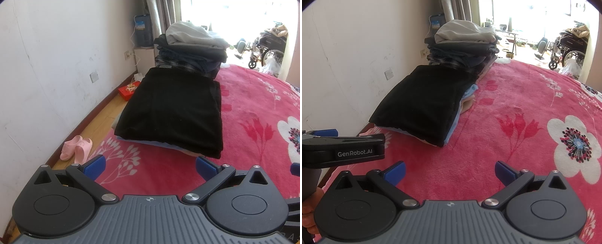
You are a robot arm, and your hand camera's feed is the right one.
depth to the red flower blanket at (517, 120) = 35.8cm
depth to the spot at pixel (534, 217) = 4.3cm
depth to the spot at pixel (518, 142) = 31.0cm
